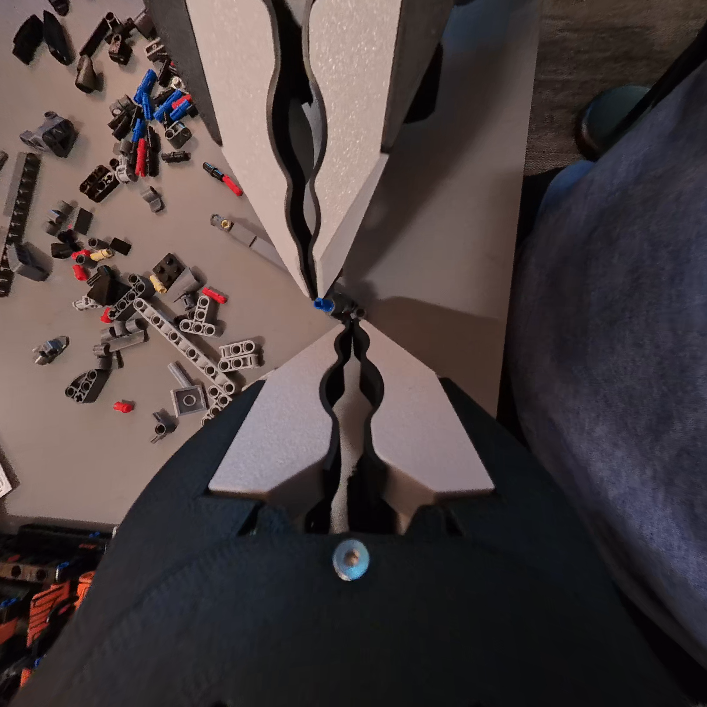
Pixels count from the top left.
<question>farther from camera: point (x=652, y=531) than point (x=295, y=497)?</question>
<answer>Yes.</answer>
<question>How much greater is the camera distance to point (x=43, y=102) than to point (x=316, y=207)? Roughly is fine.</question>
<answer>11 cm, approximately.</answer>
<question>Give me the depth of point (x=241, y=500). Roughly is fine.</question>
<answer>Estimated at 6 cm.</answer>
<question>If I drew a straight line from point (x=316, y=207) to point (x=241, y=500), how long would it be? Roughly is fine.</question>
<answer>About 10 cm, straight-line.</answer>
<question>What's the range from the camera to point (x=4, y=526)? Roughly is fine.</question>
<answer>Somewhere near 19 cm.</answer>
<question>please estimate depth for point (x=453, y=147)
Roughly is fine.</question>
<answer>Point (x=453, y=147) sits about 17 cm away.</answer>
